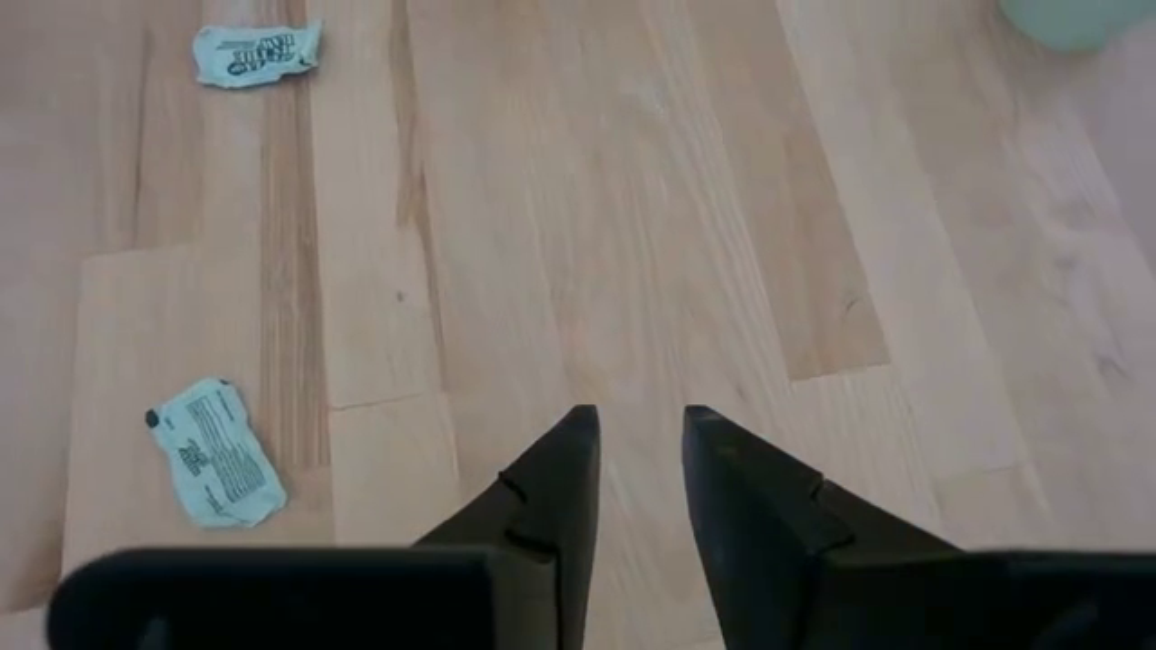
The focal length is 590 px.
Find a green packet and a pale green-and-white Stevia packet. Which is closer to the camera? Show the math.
Green packet: at (246, 55), depth ≈ 26.4 cm
Pale green-and-white Stevia packet: at (230, 493), depth ≈ 21.3 cm
Comparison: 21.3 < 26.4
Closer: pale green-and-white Stevia packet
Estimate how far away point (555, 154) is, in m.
0.263
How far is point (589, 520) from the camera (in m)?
0.086
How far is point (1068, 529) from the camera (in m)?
0.234
